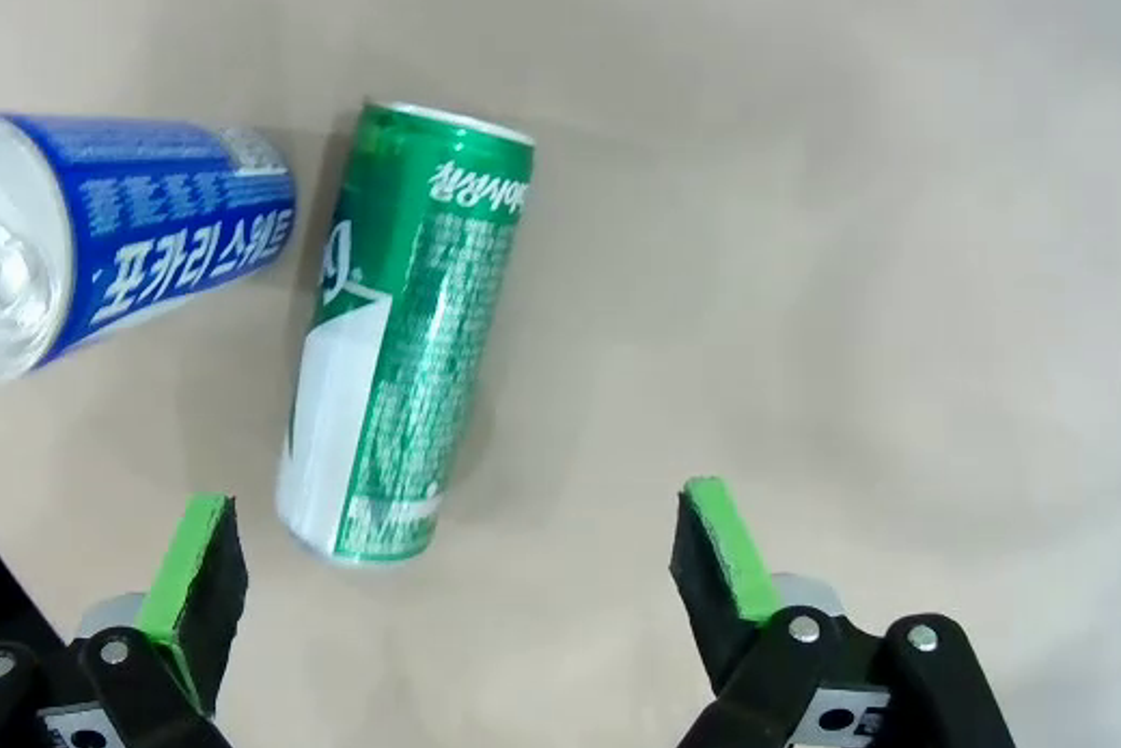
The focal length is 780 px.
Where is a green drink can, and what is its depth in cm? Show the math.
Location: (434, 188)
Opposite edges: (316, 316), (478, 358)
Size in the image = sqrt((478 - 316)^2 + (358 - 316)^2) = 167 px
True size ≈ 4.6 cm
Depth = focal length * true size / size in the image = 780 * 4.6 / 167 = 21.5 cm
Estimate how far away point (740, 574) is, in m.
0.104
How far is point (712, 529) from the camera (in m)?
0.116
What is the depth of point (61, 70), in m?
0.256
